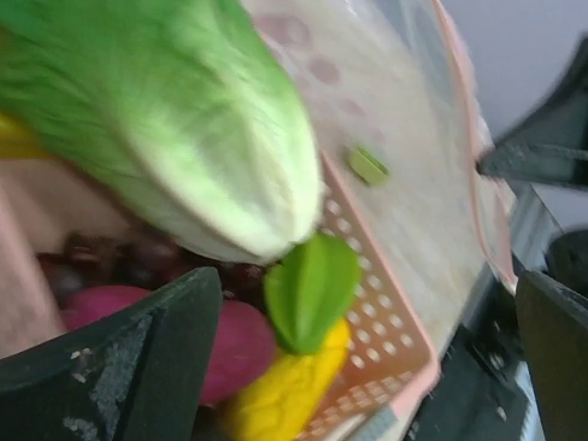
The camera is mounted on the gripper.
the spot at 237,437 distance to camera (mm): 285
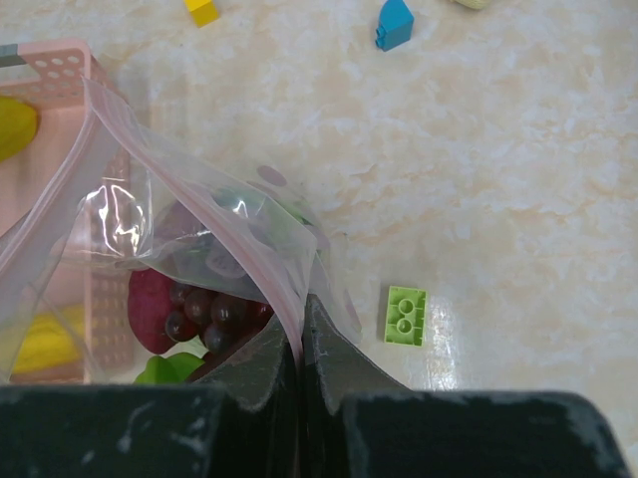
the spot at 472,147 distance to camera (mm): 401
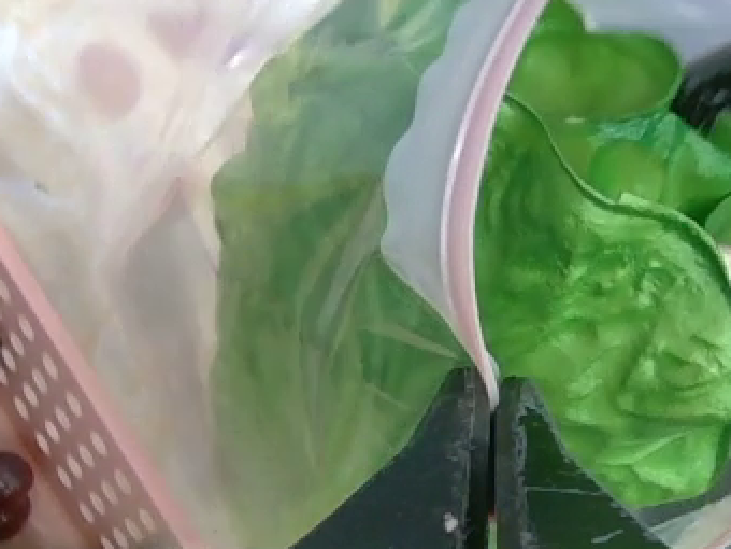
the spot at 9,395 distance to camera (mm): 356
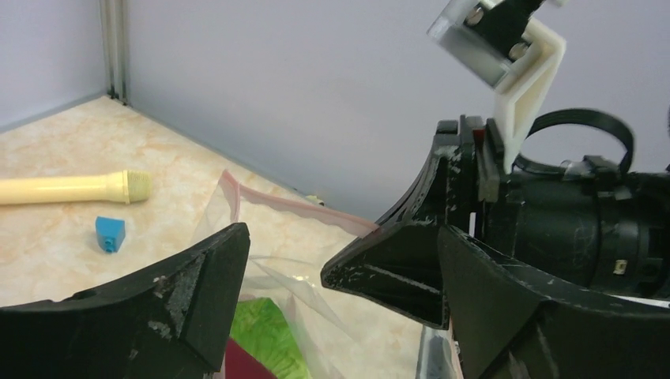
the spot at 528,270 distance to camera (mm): 94
